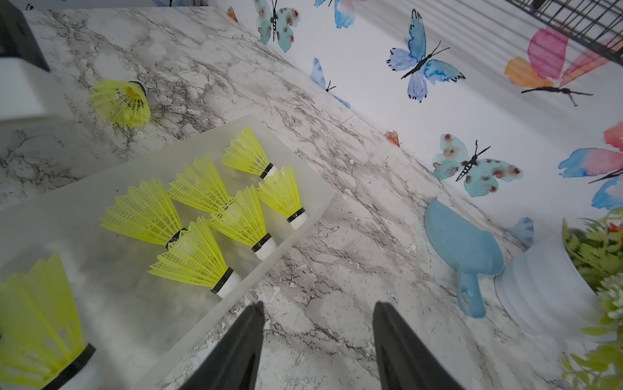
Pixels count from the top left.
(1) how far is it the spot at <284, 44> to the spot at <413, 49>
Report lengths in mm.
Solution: ~310 millimeters
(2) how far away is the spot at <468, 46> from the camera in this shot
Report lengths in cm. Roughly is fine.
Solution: ~36 centimeters
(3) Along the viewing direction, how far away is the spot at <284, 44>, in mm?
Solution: ~545 millimeters
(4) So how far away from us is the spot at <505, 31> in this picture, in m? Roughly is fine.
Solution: ~0.33 meters
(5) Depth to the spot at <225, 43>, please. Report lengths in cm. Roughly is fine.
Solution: ~51 centimeters
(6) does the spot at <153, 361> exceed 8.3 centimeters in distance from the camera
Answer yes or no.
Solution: yes
